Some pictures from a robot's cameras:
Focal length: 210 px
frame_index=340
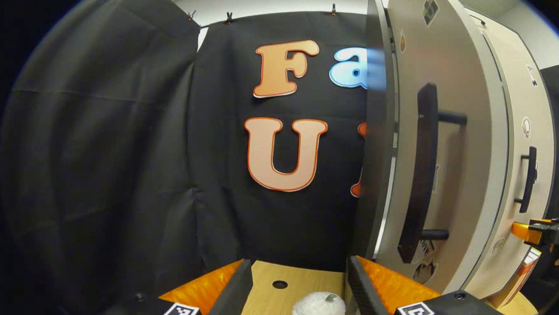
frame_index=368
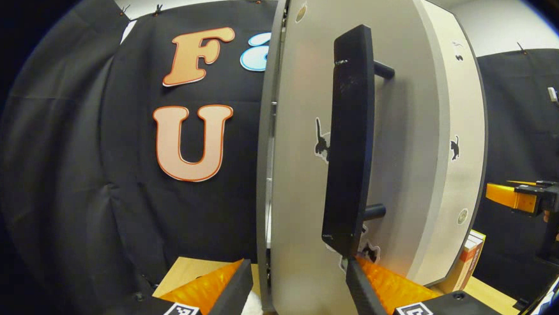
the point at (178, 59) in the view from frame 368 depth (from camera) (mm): 726
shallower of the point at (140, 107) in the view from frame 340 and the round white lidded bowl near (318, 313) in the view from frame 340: round white lidded bowl near (318, 313) in the view from frame 340
